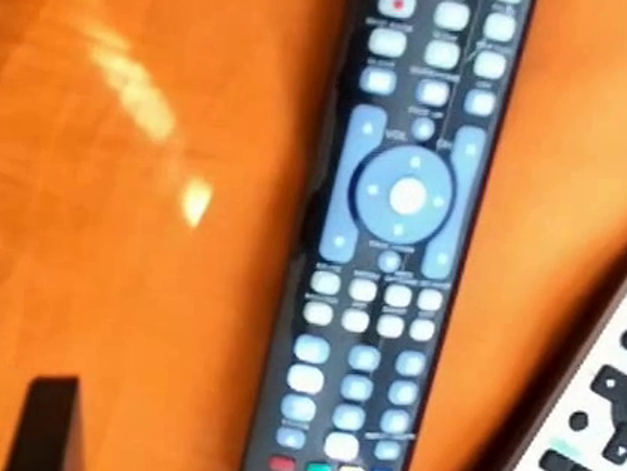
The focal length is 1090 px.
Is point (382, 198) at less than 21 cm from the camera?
No
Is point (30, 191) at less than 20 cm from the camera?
No
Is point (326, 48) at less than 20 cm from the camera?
No
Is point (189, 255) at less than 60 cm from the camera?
Yes
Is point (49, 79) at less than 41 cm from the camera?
Yes
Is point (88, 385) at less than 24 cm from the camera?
No
